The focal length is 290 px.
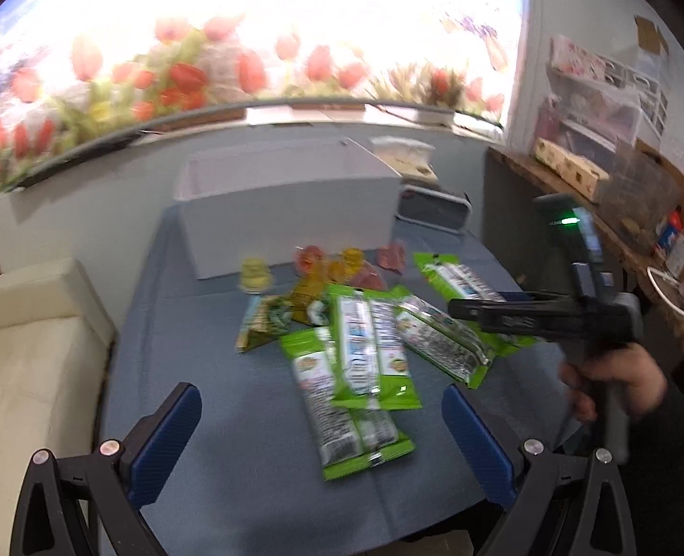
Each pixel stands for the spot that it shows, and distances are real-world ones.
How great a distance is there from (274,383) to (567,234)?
0.279 metres

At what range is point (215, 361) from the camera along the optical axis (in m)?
0.271

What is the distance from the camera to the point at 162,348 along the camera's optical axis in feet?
0.893

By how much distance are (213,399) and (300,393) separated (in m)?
0.084

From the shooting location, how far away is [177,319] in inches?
12.02

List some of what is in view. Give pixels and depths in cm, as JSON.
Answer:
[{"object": "jelly cups", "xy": [258, 275], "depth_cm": 35.0}]

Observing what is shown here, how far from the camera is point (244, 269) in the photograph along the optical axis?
346 mm

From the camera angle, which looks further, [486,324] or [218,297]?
[218,297]

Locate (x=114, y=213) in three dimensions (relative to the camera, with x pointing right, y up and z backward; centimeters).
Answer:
(-57.0, 17.8, -56.0)

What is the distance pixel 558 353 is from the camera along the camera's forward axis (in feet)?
1.032

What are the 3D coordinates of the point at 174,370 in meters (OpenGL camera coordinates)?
(-0.173, -0.093, -0.255)

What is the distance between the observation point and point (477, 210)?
881mm

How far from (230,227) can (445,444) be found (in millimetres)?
331

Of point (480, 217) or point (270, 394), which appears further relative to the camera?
point (480, 217)

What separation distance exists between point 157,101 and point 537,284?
1678 millimetres

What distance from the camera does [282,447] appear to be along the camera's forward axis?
0.705ft

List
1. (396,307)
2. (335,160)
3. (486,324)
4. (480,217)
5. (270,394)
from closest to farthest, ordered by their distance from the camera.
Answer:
(486,324) → (270,394) → (396,307) → (335,160) → (480,217)

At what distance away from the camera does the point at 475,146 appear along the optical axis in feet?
2.374
